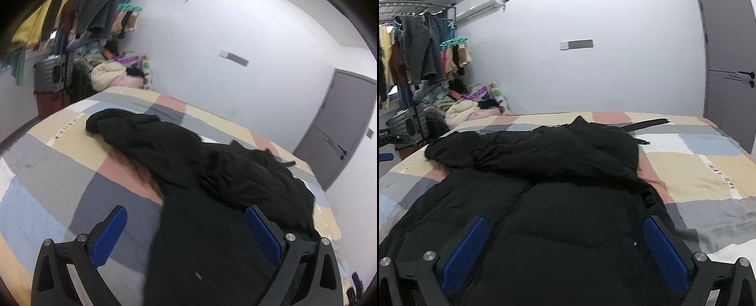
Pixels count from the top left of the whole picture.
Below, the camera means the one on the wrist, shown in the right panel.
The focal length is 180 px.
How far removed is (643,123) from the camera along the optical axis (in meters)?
0.770

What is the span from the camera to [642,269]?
0.584 ft

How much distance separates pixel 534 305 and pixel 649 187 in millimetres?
277

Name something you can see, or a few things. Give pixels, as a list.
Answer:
- clothes rail (422, 4)
- grey door (732, 65)

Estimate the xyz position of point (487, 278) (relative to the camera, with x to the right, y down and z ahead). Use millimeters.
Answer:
(-90, 141, 159)

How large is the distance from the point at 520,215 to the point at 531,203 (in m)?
0.036

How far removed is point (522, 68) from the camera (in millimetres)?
1888

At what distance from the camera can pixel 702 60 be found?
1.360 meters

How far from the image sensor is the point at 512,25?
1.674 metres

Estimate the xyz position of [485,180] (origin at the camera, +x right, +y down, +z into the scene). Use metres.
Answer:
(-0.196, 0.064, 0.407)

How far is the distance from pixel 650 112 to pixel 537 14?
5.321ft

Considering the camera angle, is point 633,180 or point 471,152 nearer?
point 633,180

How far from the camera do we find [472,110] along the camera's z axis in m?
1.819

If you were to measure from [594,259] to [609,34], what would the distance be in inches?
75.66

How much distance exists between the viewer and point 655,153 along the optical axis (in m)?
0.542

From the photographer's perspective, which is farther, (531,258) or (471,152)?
(471,152)

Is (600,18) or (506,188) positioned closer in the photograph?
(506,188)

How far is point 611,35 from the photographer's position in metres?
1.541
